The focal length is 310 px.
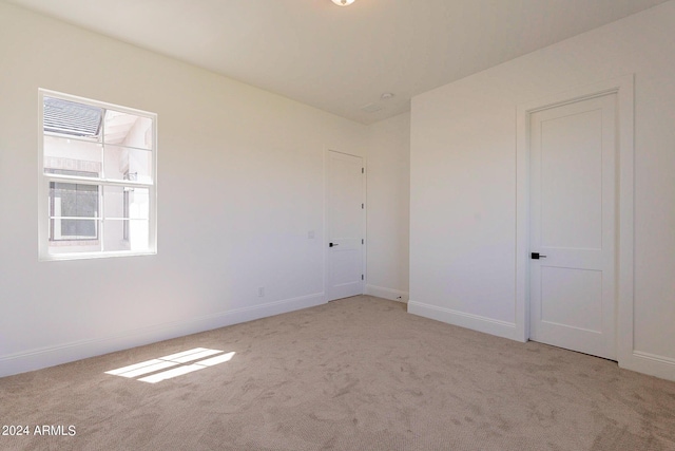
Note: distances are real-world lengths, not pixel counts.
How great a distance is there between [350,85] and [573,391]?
3835mm

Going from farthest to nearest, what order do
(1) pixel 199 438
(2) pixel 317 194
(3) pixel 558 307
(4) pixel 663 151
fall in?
1. (2) pixel 317 194
2. (3) pixel 558 307
3. (4) pixel 663 151
4. (1) pixel 199 438

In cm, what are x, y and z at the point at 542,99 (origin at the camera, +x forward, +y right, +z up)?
(320, 213, 130)

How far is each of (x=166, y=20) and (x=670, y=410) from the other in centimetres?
492

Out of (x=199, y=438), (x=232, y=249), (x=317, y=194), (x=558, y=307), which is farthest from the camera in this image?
(x=317, y=194)

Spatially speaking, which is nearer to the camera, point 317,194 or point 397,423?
point 397,423

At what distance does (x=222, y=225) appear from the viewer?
12.5ft

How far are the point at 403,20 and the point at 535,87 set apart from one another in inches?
64.0

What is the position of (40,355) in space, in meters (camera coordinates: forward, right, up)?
(2.68, -2.58, -1.13)

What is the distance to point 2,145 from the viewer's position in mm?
2535

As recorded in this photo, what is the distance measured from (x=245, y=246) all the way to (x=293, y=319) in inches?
45.5

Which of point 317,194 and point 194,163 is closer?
point 194,163

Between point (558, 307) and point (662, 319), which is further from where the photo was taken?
point (558, 307)

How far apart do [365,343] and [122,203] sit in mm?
2931

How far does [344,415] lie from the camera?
203 centimetres

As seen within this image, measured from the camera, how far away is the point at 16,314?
259 centimetres

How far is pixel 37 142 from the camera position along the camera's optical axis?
269 cm

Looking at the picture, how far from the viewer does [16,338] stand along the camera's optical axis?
2586 mm

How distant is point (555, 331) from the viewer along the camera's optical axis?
3203 millimetres

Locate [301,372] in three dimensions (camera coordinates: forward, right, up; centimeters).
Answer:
(263, -31, -125)

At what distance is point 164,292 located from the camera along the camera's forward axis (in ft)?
11.1

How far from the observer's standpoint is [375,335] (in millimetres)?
3516

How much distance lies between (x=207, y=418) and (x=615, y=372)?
3.27 metres
